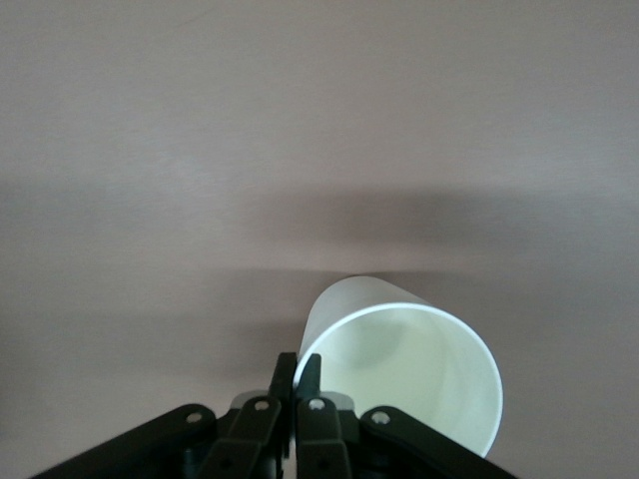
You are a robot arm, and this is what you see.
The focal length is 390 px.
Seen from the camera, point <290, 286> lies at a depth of 8.7 inches.
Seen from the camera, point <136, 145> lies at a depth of 8.3 inches.
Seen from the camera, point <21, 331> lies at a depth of 8.7 inches.
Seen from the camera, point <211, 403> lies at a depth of 9.1 inches.
